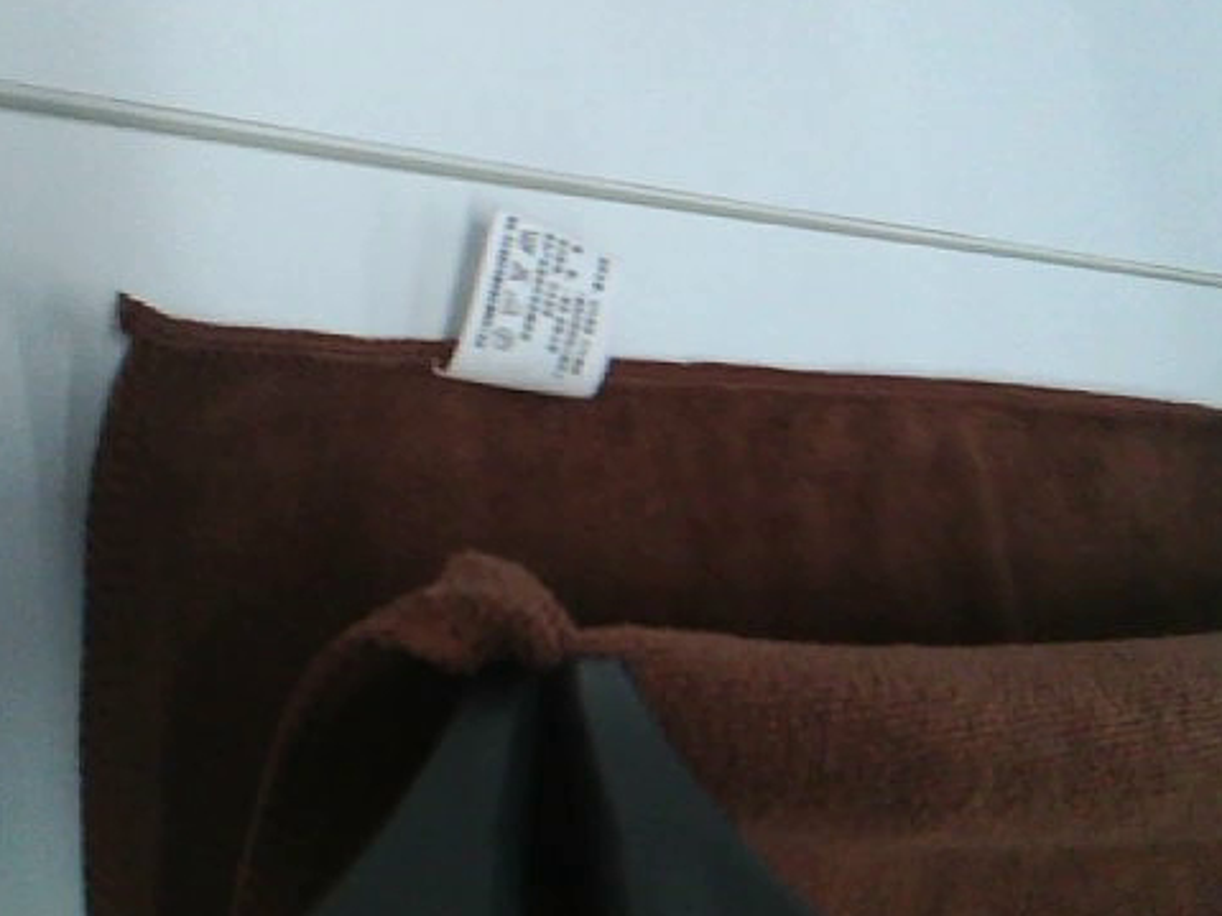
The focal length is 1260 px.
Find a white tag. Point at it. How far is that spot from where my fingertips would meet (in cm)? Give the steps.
Where the fingertips would meet: pixel (538, 752), depth: about 12.1 cm
White tag: pixel (531, 304), depth: about 21.5 cm
Forward = object depth - fingertip depth = 21.5 - 12.1 = 9.4 cm
Right of the fingertips: about -0.1 cm
Down from the fingertips: about -5.2 cm
Straight-line distance = sqrt(forward^2 + right^2 + down^2) = sqrt(9.4^2 + (-0.1)^2 + (-5.2)^2) = 10.7 cm
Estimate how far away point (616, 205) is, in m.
0.239
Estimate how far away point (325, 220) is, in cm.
20.7
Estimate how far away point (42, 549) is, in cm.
17.2
